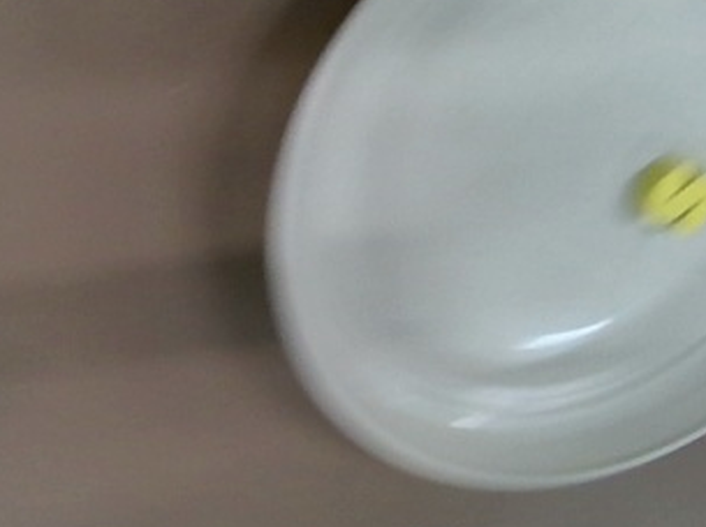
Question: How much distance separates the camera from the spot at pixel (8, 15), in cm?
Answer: Roughly 21.6 cm.

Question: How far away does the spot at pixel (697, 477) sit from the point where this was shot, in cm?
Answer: It's 36.4 cm away.

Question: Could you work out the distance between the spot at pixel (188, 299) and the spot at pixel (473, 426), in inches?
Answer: Roughly 4.1 in.

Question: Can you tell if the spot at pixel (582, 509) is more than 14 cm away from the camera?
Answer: Yes

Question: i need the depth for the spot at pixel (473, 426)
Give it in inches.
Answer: Maybe 12.0 in.

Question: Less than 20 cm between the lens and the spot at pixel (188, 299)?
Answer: No

